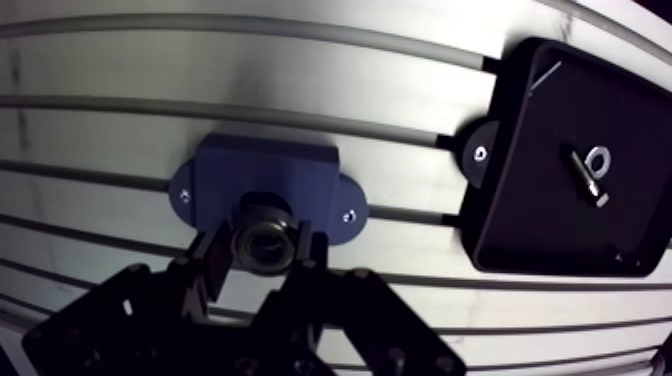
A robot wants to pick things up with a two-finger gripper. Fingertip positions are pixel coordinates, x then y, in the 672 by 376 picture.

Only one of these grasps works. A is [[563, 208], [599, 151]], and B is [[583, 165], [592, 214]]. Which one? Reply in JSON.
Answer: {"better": "A", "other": "finger_hits_object"}

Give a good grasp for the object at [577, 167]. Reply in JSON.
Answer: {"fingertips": [[560, 187], [596, 155]]}

